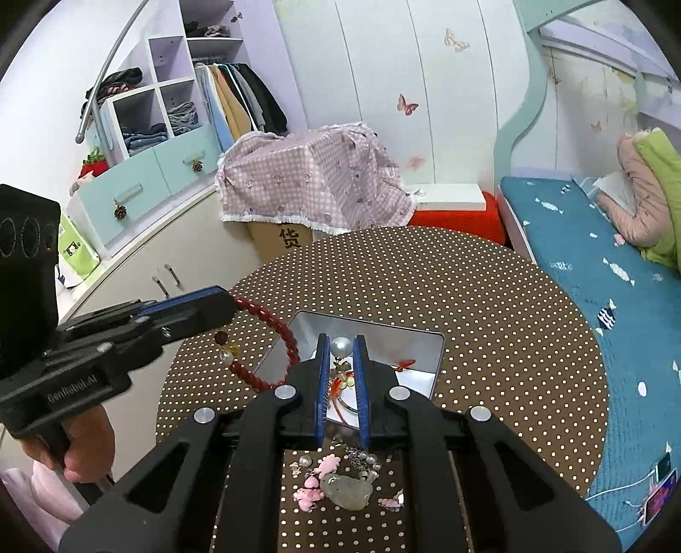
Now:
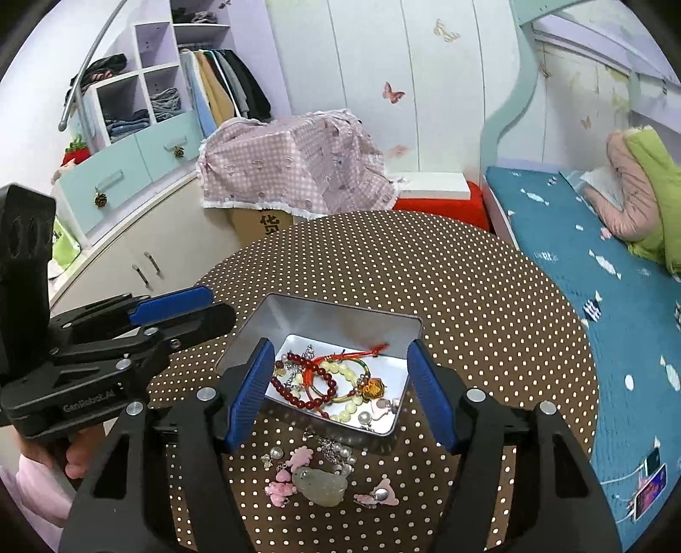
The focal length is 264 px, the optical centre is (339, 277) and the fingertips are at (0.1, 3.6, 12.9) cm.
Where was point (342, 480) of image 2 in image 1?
[368, 486]
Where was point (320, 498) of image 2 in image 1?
[347, 503]
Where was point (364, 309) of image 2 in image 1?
[387, 325]
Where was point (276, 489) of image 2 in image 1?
[304, 495]
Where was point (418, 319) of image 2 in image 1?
[440, 334]
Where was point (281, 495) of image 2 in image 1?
[309, 500]
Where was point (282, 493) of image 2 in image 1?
[310, 498]
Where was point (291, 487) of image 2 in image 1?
[319, 493]
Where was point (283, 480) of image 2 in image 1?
[312, 486]
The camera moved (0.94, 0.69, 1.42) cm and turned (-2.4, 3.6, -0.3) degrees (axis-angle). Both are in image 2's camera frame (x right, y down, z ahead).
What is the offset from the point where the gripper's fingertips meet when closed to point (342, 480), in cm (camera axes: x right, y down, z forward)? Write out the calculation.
Same point in image 1: (368, 486)
Lens distortion: too large to triangulate
Depth by eye ≈ 15.5 cm
Right of the camera ≈ 0.2 cm
Down from the camera ≈ 15.4 cm
Offset = (right, down, depth) - fingertips = (0.2, 15.4, 15.5) - (0.1, 3.6, 12.9) = (0.1, 11.8, 2.6) cm
Between the fingers? no
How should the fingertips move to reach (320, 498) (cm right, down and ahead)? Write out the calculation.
Same point in image 1: (347, 503)
Lens distortion: too large to triangulate
Depth by eye ≈ 14.4 cm
Right of the camera ≈ -1.4 cm
Down from the camera ≈ 16.5 cm
Offset = (right, down, depth) - fingertips = (-1.4, 16.5, 14.4) - (0.1, 3.6, 12.9) = (-1.5, 12.9, 1.5) cm
Between the fingers? no
